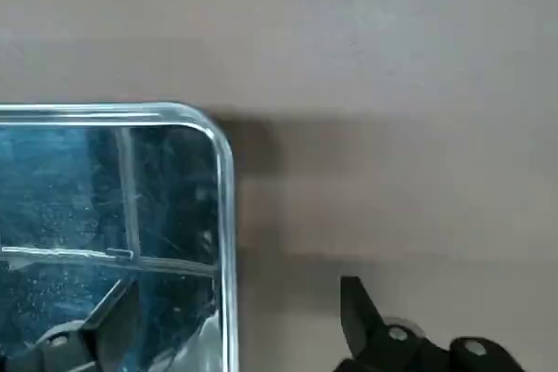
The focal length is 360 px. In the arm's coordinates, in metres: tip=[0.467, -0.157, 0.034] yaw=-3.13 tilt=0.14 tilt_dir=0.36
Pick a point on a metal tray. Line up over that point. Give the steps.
Metal tray: pixel (89, 196)
Where the gripper would land: (253, 252)
Error right in the image ≈ -0.087 m
Error up in the image ≈ 0.028 m
Image right, in the arm's axes = (cos(yaw), sin(yaw)) = (cos(-3.13), sin(-3.13)) = (-1.000, -0.012)
Image up, in the arm's axes = (-sin(yaw), cos(yaw)) = (0.012, -1.000)
Move = error right × image right + error up × image up = -0.087 × (-1.000, -0.012) + 0.028 × (0.012, -1.000) = (0.087, -0.027) m
New position = tip + move = (0.467, -0.157) + (0.087, -0.027) = (0.554, -0.184) m
Length of the move = √(0.087² + (-0.027)²) = 0.091 m
Lined up already (within 0.02 m)? 0.091 ≥ 0.02, so no
